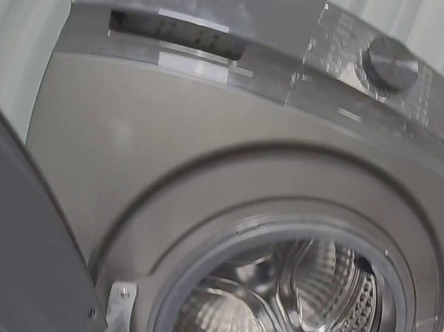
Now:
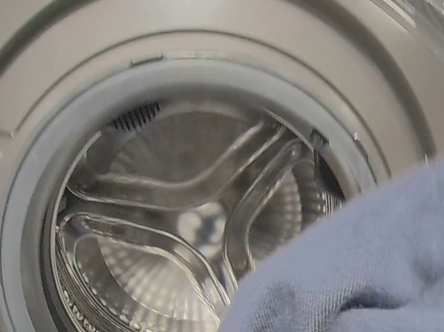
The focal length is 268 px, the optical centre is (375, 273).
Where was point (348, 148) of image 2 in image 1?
[379, 262]
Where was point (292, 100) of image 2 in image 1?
[343, 240]
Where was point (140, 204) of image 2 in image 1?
hidden
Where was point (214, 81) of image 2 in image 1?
[293, 237]
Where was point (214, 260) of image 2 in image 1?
[266, 295]
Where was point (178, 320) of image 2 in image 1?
out of view
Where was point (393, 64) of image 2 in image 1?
[410, 194]
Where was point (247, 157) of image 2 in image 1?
hidden
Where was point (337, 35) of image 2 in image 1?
[371, 181]
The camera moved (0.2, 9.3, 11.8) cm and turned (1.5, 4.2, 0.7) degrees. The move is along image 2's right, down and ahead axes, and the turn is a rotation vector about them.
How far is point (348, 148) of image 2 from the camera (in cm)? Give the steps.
In image 1: (379, 262)
Lens distortion: too large to triangulate
Depth by eye ≈ 19.7 cm
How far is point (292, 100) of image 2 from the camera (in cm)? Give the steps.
In image 1: (343, 240)
Lens distortion: too large to triangulate
Depth by eye ≈ 16.1 cm
